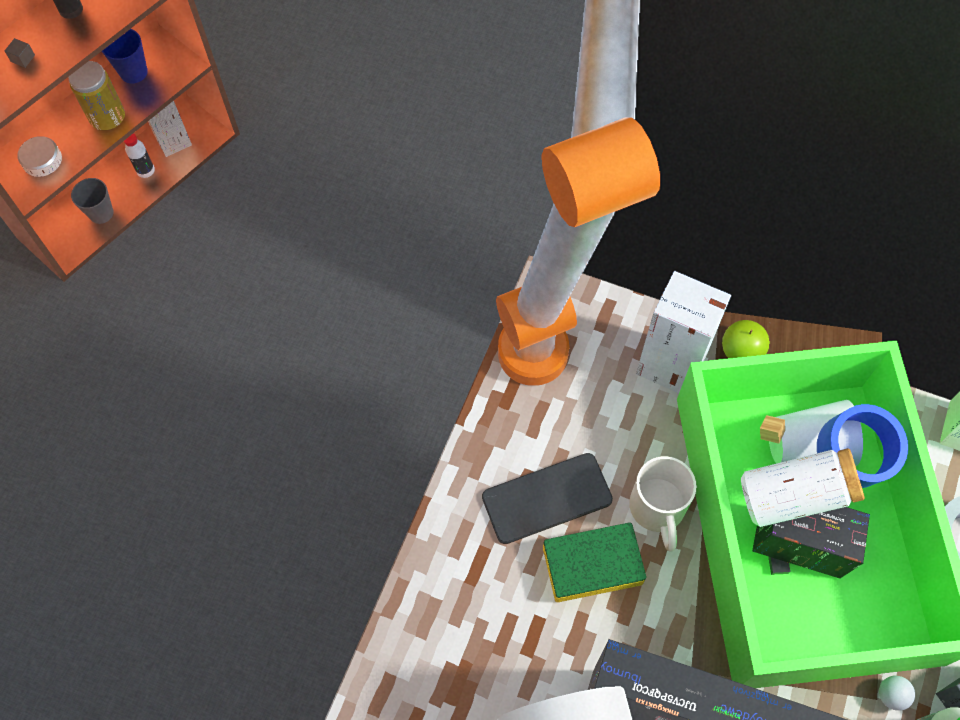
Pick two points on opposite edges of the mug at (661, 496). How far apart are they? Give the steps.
Physical span: about 9.4 cm
Endpoints: (650, 529), (675, 459)
Apparent span = sqrt((675 - 650)^2 + (529 - 459)^2) = 74 px
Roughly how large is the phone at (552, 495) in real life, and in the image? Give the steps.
Physical span: about 15.5 cm
Endpoints: (490, 518), (603, 477)
Apparent span = sqrt((603 - 490)^2 + (518 - 477)^2) = 120 px
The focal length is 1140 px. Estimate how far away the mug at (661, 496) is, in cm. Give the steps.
Distance from the camera = focal length * physical span / apparent span = 1140 * 9.4 / 74 = 144.8 cm
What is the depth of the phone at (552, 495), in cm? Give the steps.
Distance from the camera = focal length * physical span / apparent span = 1140 * 15.5 / 120 = 147.2 cm
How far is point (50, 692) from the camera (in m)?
2.265
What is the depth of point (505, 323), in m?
1.442
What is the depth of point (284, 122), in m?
2.822
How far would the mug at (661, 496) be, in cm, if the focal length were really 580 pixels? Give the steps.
Distance from the camera = focal length * physical span / apparent span = 580 * 9.4 / 74 = 73.7 cm
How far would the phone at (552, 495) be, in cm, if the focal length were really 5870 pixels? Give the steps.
Distance from the camera = focal length * physical span / apparent span = 5870 * 15.5 / 120 = 758.2 cm
